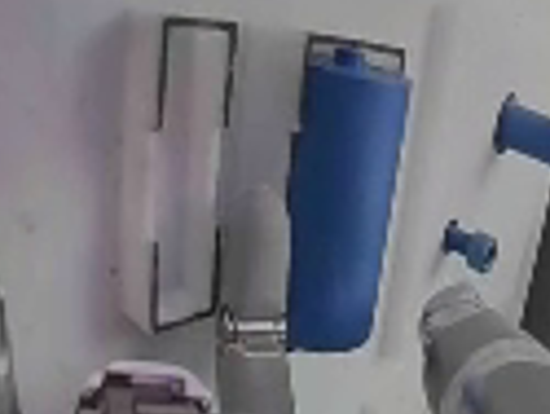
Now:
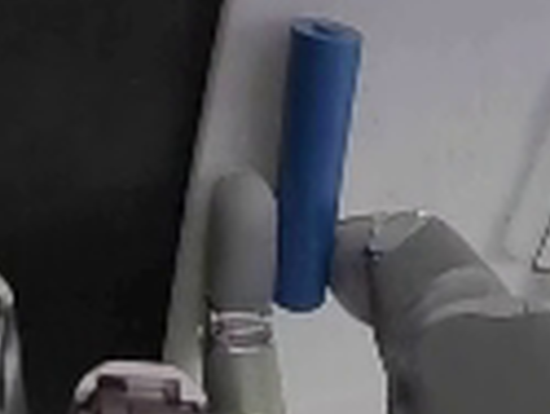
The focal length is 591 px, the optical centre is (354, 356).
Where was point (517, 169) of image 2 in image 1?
[92, 201]
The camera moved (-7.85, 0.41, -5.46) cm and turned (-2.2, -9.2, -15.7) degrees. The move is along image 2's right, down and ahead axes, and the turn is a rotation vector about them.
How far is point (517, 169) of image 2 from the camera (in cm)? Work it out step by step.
Match in image 1: (92, 201)
Lens distortion: too large to triangulate
Depth by eye ≈ 17.9 cm
